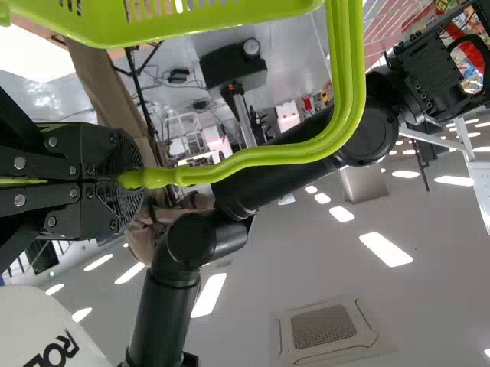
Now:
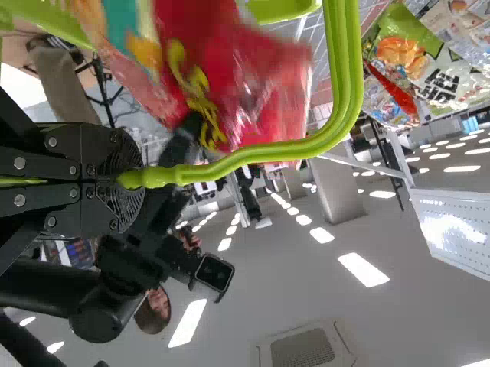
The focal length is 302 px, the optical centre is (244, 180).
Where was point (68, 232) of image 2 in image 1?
on the gripper
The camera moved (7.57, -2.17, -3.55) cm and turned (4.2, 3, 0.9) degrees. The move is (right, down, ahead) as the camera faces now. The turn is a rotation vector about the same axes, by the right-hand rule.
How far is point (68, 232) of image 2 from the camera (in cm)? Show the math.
Same point in image 1: it moves with the camera, so can't triangulate
Depth by eye ≈ 13.8 cm
